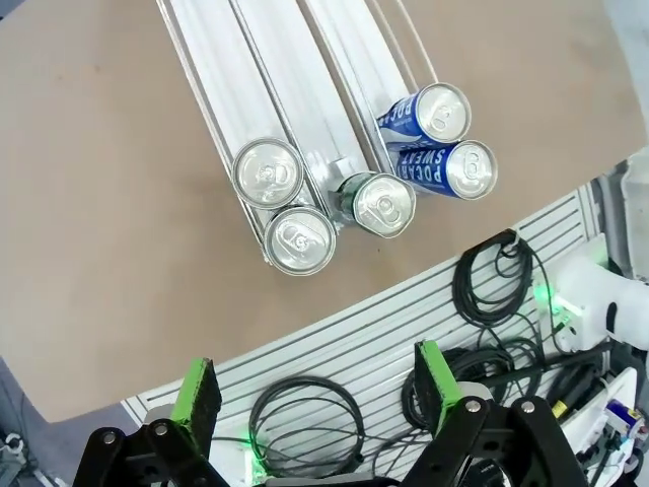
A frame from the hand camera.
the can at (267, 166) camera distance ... 10.4 in.
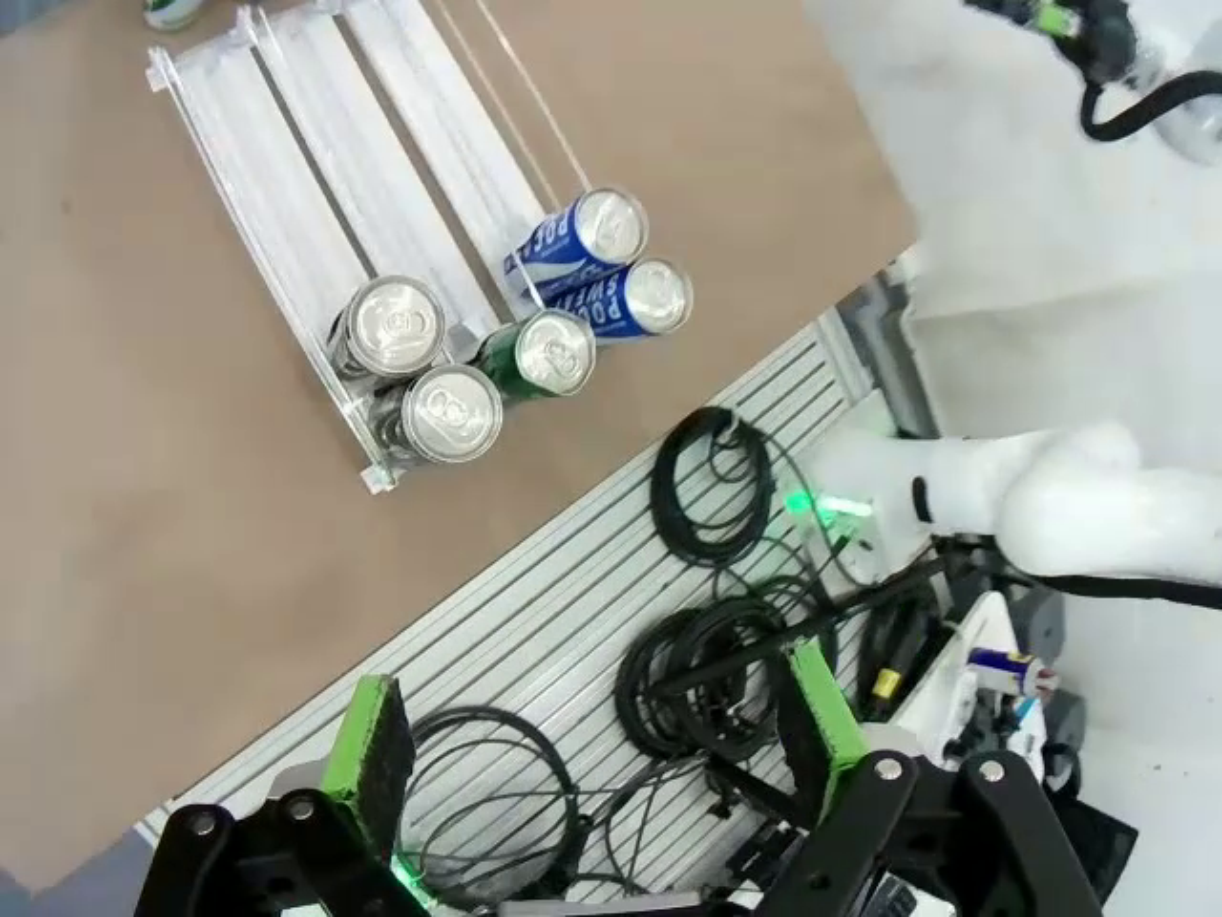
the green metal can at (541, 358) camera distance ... 15.5 in.
